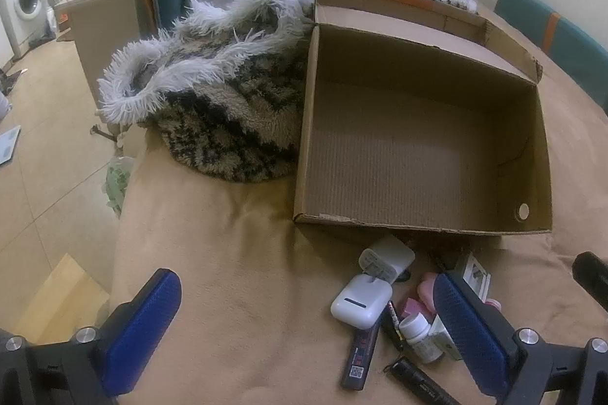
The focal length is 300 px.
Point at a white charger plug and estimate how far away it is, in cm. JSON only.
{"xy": [386, 258], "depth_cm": 27.0}
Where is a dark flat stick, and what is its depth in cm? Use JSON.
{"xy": [362, 358], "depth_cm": 21.9}
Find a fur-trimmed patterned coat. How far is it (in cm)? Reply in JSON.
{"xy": [223, 109], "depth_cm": 30.3}
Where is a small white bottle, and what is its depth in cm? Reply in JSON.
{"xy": [419, 336], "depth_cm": 22.7}
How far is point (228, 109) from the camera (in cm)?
30.5
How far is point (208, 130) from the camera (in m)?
0.324
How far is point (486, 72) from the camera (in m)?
0.279
